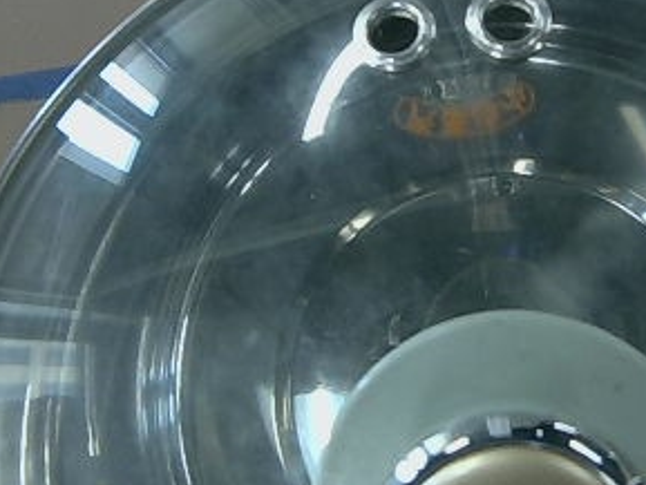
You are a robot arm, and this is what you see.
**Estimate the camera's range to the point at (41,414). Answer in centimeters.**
23.2 cm.

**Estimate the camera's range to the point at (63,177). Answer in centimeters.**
22.0 cm.

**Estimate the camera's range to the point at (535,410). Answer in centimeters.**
15.2 cm.

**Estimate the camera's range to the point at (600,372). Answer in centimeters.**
16.1 cm.

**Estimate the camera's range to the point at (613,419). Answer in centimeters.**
15.5 cm.

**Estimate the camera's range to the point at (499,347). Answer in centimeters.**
16.3 cm.

